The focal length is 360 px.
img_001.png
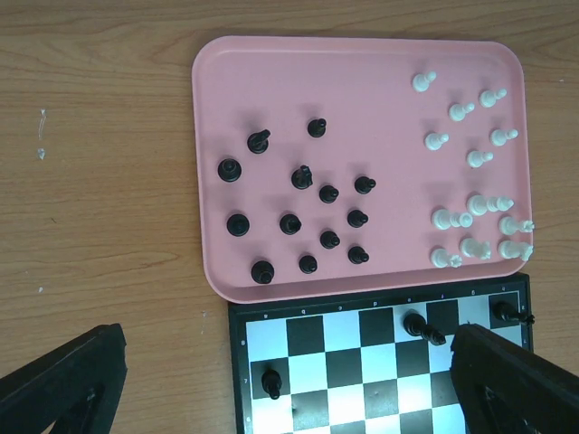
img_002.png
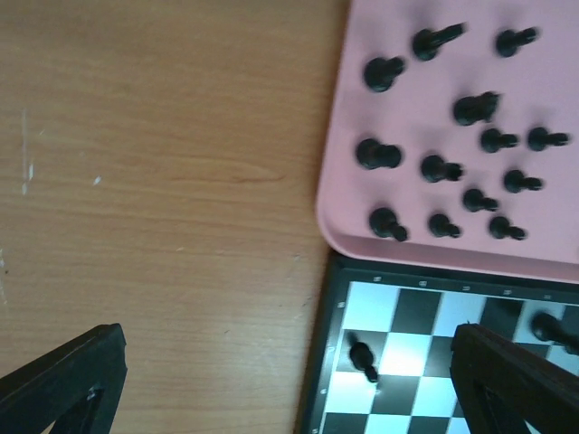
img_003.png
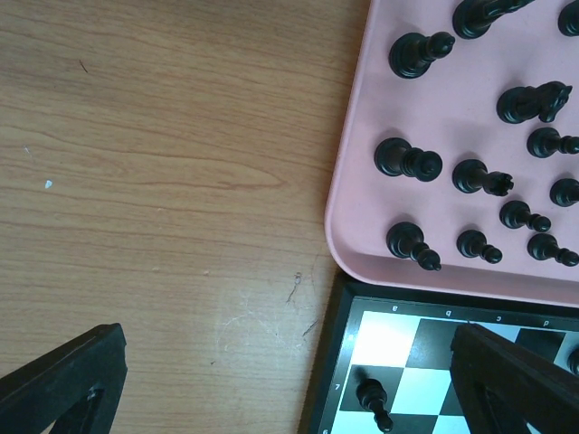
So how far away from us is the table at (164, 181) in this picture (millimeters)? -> ~168mm
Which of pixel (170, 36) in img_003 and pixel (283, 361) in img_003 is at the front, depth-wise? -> pixel (170, 36) in img_003
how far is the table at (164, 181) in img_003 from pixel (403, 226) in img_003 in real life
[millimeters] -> ~121mm
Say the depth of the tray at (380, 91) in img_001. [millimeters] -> ~321mm
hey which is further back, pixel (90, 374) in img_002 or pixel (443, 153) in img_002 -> pixel (443, 153) in img_002
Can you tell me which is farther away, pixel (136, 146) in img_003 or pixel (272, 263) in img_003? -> pixel (272, 263) in img_003
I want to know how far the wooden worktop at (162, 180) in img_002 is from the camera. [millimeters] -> ~210mm
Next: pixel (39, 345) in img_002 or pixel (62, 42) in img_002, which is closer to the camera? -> pixel (62, 42) in img_002
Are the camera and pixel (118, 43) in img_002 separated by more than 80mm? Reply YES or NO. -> YES
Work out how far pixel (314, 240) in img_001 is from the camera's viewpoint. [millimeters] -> ~308mm
